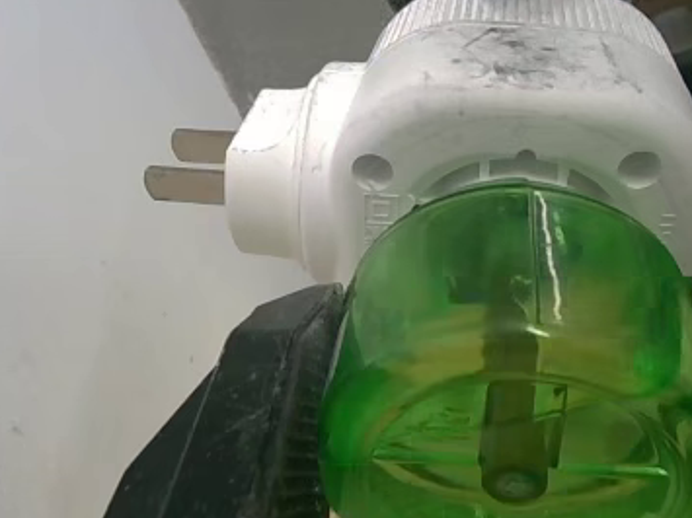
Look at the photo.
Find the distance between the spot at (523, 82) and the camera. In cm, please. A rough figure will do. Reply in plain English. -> The spot at (523, 82) lies at roughly 9 cm from the camera.
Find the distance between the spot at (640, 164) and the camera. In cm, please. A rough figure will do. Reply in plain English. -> The spot at (640, 164) lies at roughly 10 cm from the camera.
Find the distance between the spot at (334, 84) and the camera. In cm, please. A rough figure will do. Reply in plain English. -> The spot at (334, 84) lies at roughly 12 cm from the camera.
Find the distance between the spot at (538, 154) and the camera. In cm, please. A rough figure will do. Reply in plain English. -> The spot at (538, 154) lies at roughly 10 cm from the camera.
